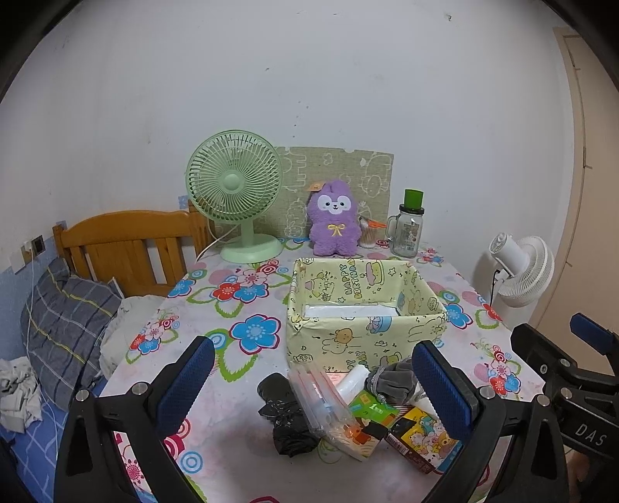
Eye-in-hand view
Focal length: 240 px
Query: From where this photo was taken, how far away is the black bag at (286, 417)? Measure in cm. A rough figure will do.
Result: about 21 centimeters
Query: Please tell me the depth of pixel (228, 170) as seen from the camera. Measure in cm. A rough figure will do.
Result: about 44 centimeters
Query: How far from the camera would you say pixel (154, 179) is? Measure in cm. A rough figure will do.
Result: about 63 centimeters
Query: Pick the farther one: pixel (187, 207) or pixel (155, 332).
Result: pixel (187, 207)
Query: How far from the camera would you say pixel (475, 191) is? Measure in cm. A rough figure will do.
Result: about 68 centimeters
Query: In three-dimensional space, how far apart are pixel (228, 170) and pixel (455, 300)? Measure in cm. A rough figure will do.
Result: about 56 centimeters
Query: how far away is pixel (150, 377) from the camera in this shot
Measure in cm. A rough figure will do.
Result: about 26 centimeters
